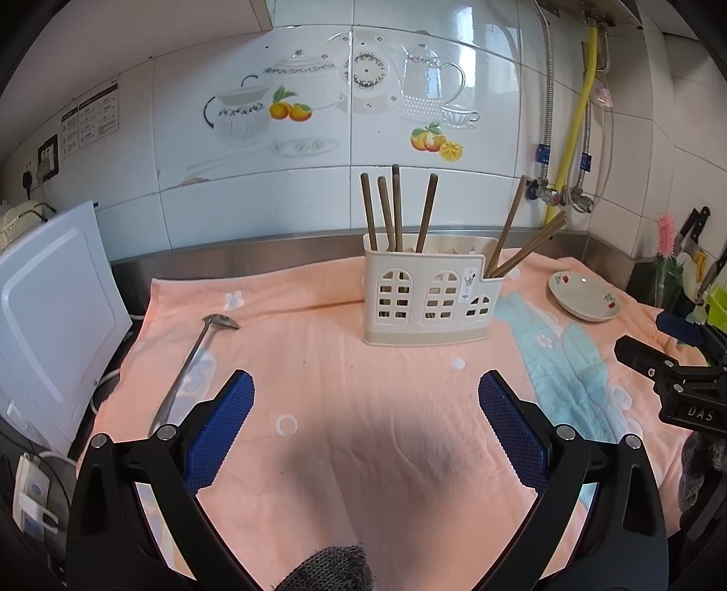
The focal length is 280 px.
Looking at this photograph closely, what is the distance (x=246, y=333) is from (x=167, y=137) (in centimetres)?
34.5

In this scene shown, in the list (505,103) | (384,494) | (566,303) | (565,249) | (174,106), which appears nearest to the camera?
(384,494)

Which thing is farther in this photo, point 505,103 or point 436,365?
point 505,103

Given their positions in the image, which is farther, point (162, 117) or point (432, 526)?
point (162, 117)

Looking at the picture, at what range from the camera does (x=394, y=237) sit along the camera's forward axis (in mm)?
302

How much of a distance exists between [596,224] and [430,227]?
0.512m

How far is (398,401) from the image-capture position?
305 mm

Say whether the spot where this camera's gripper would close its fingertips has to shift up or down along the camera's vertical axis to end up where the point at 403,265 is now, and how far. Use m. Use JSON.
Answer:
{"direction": "up", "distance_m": 0.068}

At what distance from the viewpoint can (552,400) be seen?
0.944 ft

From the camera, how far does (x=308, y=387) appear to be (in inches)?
12.50

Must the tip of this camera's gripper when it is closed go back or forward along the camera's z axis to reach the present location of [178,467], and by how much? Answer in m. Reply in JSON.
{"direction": "back", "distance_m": 0.077}

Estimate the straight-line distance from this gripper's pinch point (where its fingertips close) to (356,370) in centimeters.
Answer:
22.5

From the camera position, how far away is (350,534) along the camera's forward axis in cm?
17.2

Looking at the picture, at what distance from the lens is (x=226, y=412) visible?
82 mm

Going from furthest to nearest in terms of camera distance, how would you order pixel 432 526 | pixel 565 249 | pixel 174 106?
pixel 565 249, pixel 174 106, pixel 432 526

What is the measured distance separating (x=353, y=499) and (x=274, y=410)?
0.135 meters

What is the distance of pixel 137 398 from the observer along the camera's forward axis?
0.824ft

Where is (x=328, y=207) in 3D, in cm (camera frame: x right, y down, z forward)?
(-6.2, -14.0, 43.9)

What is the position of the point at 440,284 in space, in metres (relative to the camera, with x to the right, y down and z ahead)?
(0.092, -0.011, 0.338)

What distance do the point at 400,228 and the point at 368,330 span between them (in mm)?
152

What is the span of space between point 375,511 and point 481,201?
51.9 centimetres

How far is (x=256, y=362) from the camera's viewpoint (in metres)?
0.344

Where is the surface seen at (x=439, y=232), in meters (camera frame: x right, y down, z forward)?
(0.127, -0.106, 0.470)

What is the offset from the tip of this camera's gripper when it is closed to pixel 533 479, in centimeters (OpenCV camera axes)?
(5.0, 2.1, -7.2)

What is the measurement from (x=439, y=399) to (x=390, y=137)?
387mm

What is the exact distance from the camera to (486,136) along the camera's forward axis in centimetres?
41.9

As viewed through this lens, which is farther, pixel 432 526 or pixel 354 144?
pixel 354 144
